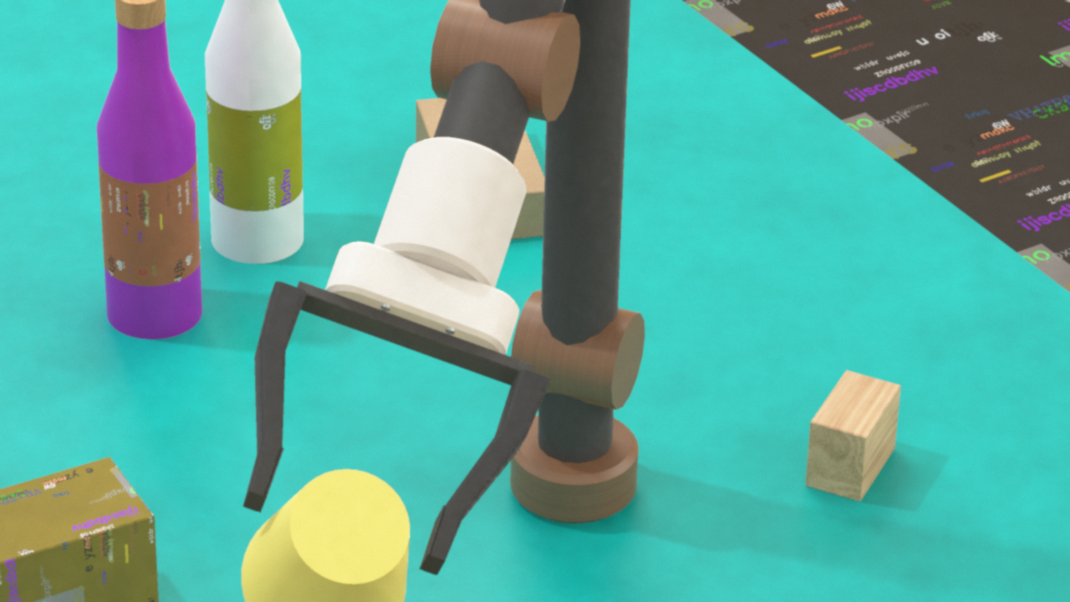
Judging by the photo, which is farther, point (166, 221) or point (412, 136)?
point (412, 136)

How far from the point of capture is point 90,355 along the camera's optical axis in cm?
222.1

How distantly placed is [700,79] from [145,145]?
0.504 metres

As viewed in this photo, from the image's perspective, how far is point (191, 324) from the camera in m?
2.247

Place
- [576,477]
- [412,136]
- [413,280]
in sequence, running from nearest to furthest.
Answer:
[413,280] → [576,477] → [412,136]

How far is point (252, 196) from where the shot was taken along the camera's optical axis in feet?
7.484

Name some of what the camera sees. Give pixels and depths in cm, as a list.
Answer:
- bottle (148,185): 217.3 cm

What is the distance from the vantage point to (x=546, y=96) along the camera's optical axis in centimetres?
184.4

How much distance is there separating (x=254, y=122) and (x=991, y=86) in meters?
1.782

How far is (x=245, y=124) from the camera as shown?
7.387ft

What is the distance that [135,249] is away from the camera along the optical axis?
2.200m

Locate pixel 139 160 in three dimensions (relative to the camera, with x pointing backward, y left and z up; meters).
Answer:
(-2.163, 0.239, 0.084)

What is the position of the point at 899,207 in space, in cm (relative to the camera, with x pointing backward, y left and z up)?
(-238.2, -24.2, 6.2)

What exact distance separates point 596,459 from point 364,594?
1.319ft

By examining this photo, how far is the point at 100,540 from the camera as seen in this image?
6.437ft

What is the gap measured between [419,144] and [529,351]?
257 mm

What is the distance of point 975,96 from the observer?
387.9cm

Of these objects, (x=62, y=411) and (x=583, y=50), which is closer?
(x=583, y=50)
